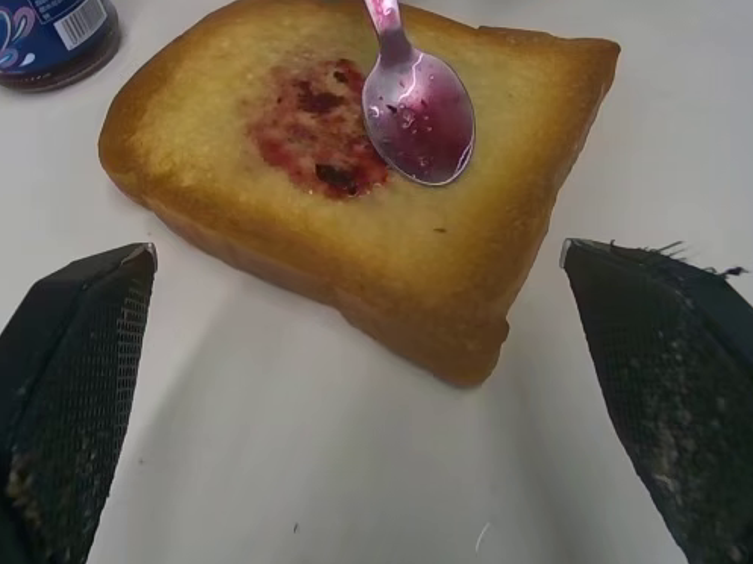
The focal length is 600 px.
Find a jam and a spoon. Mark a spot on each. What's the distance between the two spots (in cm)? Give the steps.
Jam: at (306, 131), depth: about 16.9 cm
Spoon: at (418, 108), depth: about 15.8 cm
Difference in the image plane: about 3.0 cm
Depth difference = 16.9 - 15.8 = 1.1 cm
Total distance = sqrt(difference in the image plane^2 + depth difference^2) = sqrt(3.0^2 + 1.1^2) = 3.2 cm
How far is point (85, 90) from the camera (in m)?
0.23
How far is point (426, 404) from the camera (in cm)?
13.5
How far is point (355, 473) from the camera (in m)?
0.13
